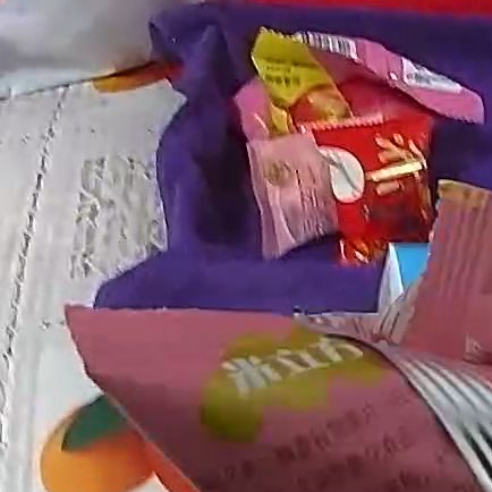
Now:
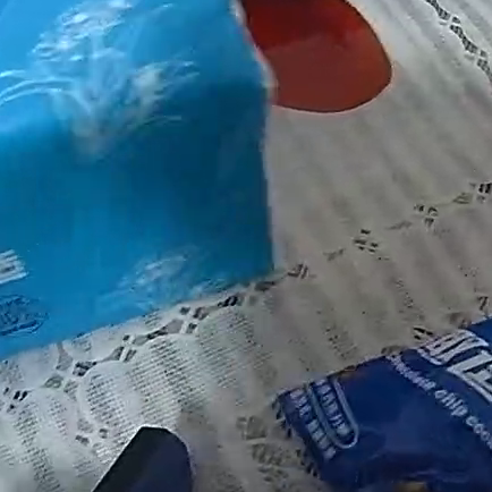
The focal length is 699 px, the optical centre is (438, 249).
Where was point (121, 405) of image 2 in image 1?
out of view
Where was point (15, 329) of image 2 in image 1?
out of view
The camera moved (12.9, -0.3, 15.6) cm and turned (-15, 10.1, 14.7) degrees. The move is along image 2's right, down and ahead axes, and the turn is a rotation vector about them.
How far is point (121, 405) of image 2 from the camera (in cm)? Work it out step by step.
Match in image 1: out of view, so can't triangulate
Depth ≈ 11.8 cm
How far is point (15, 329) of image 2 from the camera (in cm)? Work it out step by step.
Match in image 1: out of view, so can't triangulate
Depth ≈ 11.1 cm
